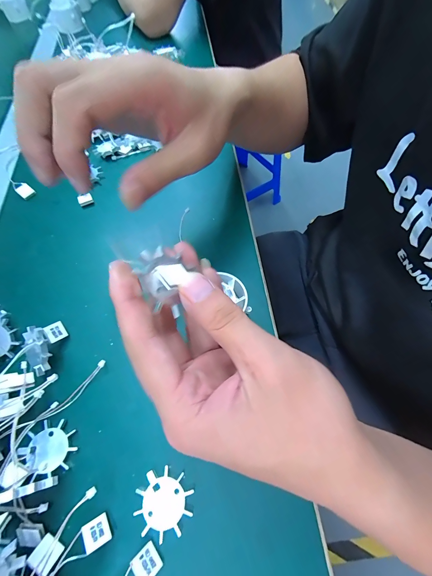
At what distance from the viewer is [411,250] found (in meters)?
0.234

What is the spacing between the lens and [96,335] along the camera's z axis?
0.242 meters

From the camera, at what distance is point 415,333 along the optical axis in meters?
0.235

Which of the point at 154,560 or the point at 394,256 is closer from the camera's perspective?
the point at 154,560

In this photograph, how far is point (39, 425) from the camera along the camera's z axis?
20.5 centimetres

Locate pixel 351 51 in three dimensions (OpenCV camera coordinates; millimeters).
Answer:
(126, -220, 243)

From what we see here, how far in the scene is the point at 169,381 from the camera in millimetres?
120

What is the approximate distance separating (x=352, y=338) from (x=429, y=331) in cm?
9.1

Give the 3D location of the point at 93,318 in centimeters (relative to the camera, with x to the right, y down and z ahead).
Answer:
(-11.8, 2.9, 25.2)

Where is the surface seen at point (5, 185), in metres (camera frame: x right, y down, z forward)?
(-0.268, -0.130, 0.332)

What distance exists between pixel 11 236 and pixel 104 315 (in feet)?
0.549

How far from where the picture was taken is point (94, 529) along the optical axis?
17.4 centimetres

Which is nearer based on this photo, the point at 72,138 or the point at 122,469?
the point at 72,138

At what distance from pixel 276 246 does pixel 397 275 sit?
0.222 metres

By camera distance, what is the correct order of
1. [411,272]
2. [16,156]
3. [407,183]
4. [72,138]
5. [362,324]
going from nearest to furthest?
[72,138]
[407,183]
[411,272]
[362,324]
[16,156]

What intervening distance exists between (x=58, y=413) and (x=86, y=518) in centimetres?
7.6

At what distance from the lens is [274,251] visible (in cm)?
46.3

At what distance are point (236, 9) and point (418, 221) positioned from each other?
0.651 m

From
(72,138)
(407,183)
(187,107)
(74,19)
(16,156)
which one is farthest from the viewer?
(74,19)

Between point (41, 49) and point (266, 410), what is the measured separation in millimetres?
728

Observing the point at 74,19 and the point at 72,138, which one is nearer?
the point at 72,138

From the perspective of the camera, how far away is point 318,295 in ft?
1.207

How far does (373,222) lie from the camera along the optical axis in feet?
0.939
